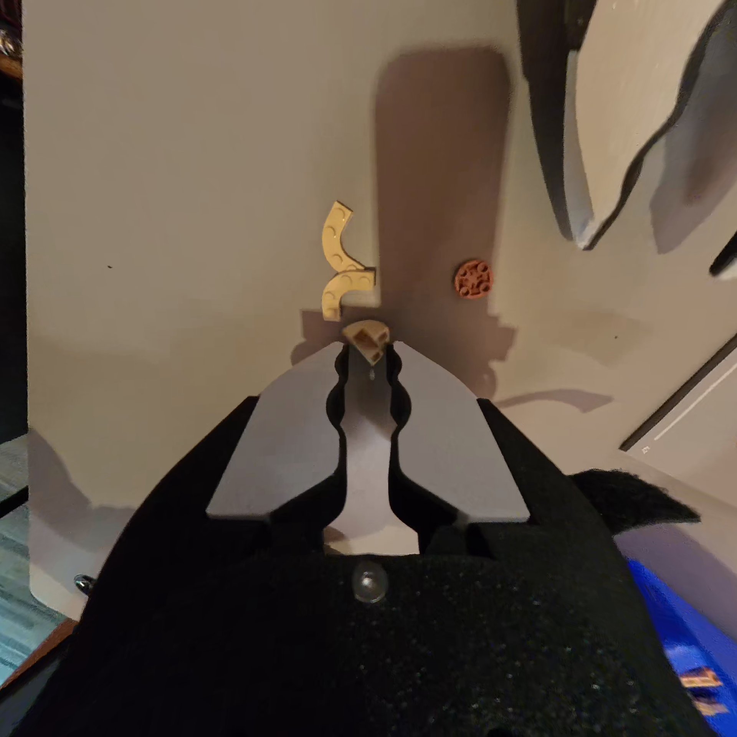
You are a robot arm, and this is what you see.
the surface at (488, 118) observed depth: 11.1 centimetres
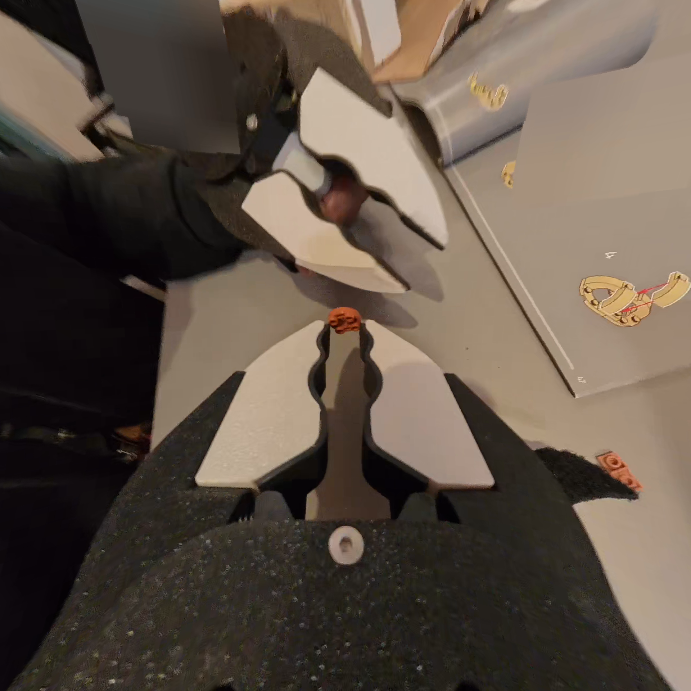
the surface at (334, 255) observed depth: 13.3 centimetres
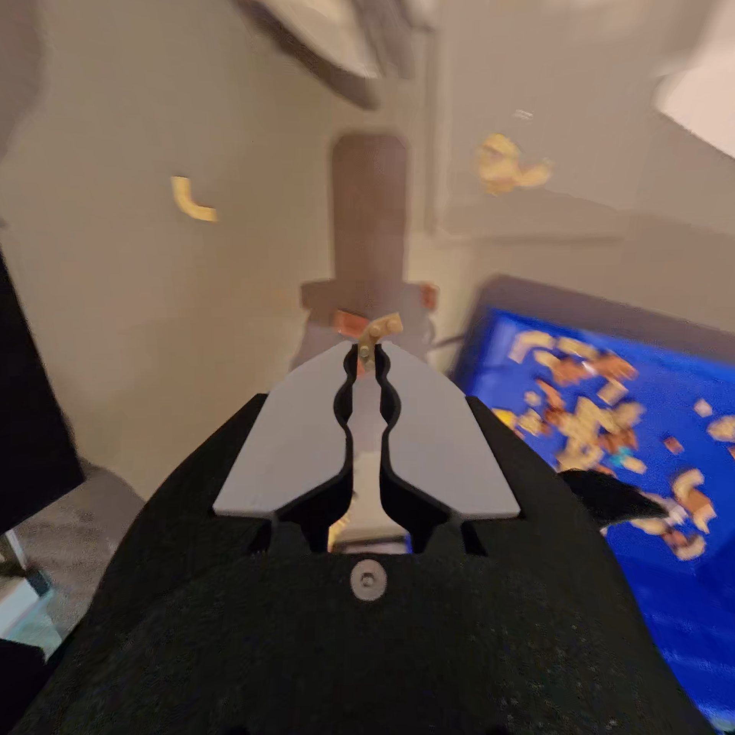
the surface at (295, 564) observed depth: 5.1 centimetres
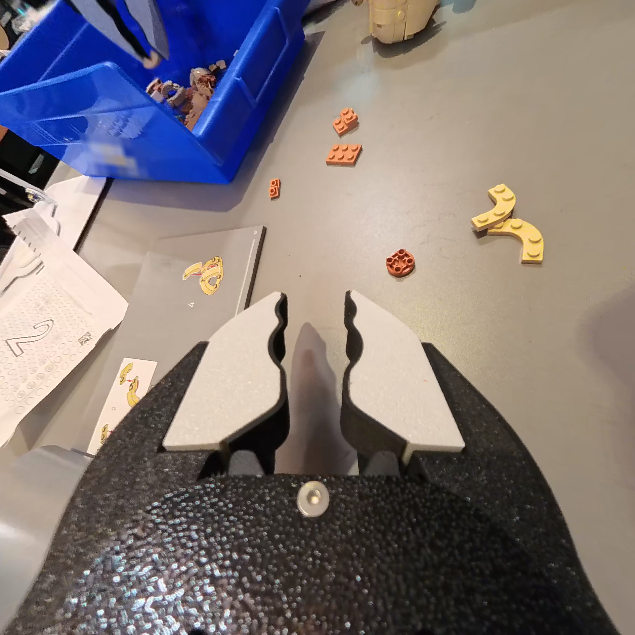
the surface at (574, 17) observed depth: 16.8 centimetres
